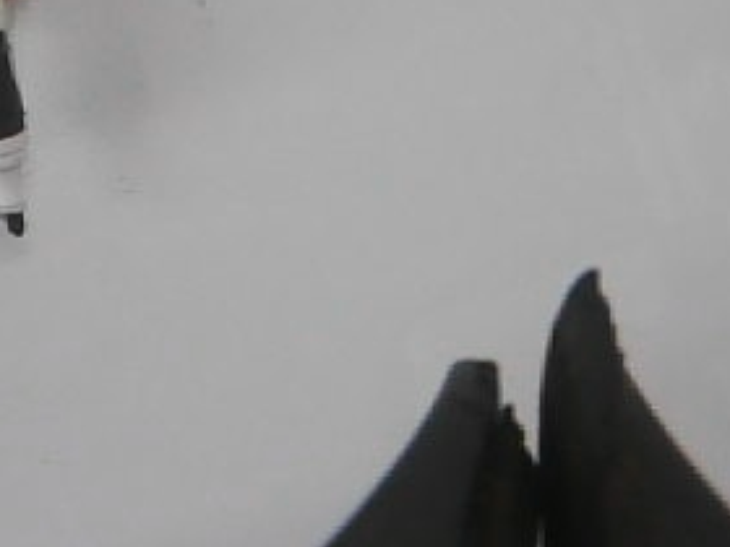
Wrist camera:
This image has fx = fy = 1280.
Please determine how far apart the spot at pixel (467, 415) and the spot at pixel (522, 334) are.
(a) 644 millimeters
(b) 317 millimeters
(b)
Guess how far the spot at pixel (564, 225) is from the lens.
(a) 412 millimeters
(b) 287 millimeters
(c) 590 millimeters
(a)
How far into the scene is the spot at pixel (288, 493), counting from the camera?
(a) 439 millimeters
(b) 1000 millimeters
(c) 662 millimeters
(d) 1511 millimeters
(a)
